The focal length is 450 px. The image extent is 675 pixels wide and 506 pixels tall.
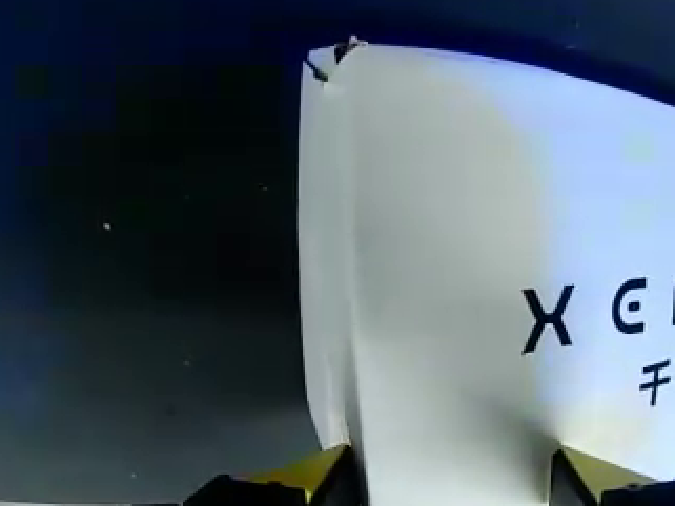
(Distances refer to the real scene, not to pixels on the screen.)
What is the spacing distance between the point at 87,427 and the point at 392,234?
0.17 meters

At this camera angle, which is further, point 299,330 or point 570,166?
point 299,330

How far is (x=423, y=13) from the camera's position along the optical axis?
0.11m

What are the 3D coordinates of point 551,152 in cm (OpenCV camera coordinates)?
(5.2, -2.6, 10.0)

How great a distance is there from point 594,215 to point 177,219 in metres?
0.12

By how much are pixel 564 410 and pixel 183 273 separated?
0.13m

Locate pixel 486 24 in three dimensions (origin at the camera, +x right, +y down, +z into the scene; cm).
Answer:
(4.0, -6.9, 11.5)

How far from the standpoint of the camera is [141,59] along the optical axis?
10.4cm

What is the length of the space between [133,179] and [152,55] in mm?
36

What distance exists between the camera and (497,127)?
96mm

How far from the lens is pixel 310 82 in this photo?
0.11m

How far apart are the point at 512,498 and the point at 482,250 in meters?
0.07

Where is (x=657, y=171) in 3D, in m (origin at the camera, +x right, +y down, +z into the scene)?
(0.094, -0.027, 0.107)

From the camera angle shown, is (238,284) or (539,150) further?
(238,284)

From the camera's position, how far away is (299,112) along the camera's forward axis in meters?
0.12

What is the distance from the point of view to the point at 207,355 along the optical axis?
0.540ft

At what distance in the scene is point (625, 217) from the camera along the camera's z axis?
0.11m

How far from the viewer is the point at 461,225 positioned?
98mm

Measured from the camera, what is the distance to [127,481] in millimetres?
201

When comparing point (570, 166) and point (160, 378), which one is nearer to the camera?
point (570, 166)

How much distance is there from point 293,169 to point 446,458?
0.09 metres
